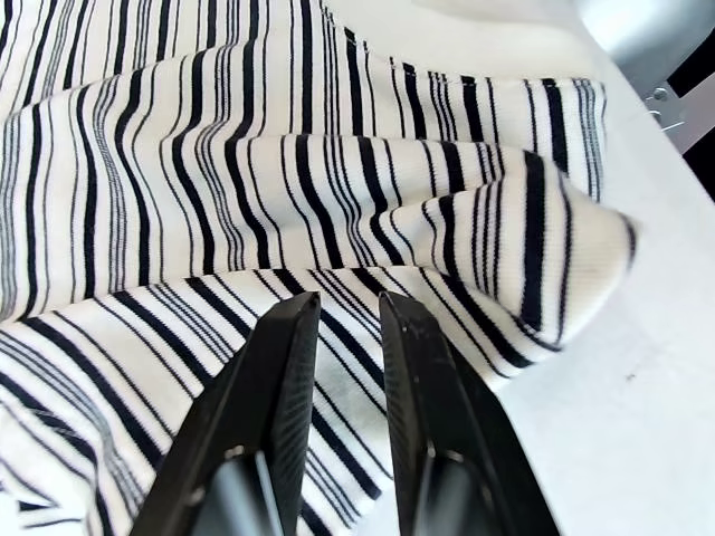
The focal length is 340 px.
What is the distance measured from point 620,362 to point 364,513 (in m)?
0.10

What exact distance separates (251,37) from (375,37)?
0.06m

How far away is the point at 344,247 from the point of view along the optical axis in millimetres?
130

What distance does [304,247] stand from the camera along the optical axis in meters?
0.13

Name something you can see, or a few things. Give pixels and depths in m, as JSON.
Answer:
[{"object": "folded-over sleeve", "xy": [526, 256], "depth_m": 0.106}]

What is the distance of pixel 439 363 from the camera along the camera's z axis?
0.216 ft

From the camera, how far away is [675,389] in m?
0.11

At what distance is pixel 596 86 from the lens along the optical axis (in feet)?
0.43

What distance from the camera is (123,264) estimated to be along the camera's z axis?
0.448 ft

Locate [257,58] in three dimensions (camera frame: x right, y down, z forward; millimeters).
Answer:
(-47, -105, 156)

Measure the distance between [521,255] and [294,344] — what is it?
0.08 metres

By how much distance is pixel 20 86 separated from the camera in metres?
0.16

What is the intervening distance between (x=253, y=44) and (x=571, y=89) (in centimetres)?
14.0

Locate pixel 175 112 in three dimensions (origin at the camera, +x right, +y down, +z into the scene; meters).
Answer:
(-0.083, -0.078, 0.152)

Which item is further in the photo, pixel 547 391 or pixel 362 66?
pixel 362 66

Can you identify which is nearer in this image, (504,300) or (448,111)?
(504,300)

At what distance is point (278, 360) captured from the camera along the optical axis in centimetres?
6.7
